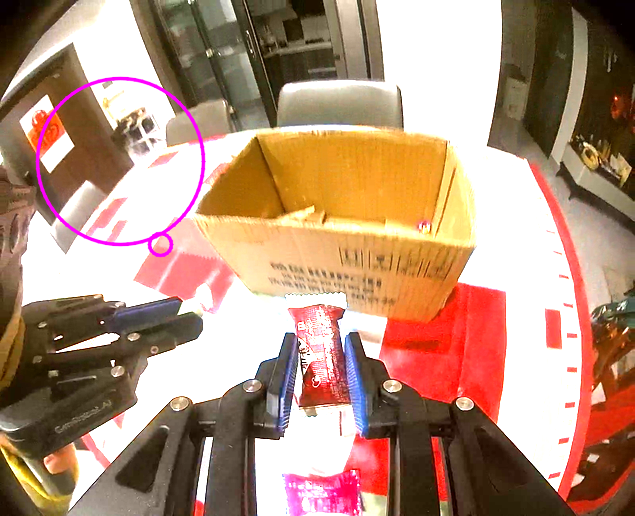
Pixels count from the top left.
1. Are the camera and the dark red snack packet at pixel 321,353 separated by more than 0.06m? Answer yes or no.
yes
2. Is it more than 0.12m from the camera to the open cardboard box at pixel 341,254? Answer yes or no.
yes
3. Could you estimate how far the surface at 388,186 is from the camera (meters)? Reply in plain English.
Measured from the camera, the surface at 388,186 is 0.281m away.
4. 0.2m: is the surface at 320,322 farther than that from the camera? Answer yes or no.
no
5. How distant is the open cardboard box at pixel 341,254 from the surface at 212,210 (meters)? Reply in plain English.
The surface at 212,210 and the open cardboard box at pixel 341,254 sit about 0.138m from each other.
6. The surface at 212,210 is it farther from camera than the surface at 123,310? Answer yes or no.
yes
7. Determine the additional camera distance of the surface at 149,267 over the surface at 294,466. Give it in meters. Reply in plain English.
The additional distance from the camera to the surface at 149,267, beyond the surface at 294,466, is 0.197m.
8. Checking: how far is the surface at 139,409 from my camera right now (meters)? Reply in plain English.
The surface at 139,409 has a depth from the camera of 0.248m.
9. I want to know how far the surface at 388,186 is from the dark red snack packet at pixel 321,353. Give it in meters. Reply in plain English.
Measured in 3D, the distance from the surface at 388,186 to the dark red snack packet at pixel 321,353 is 0.237m.
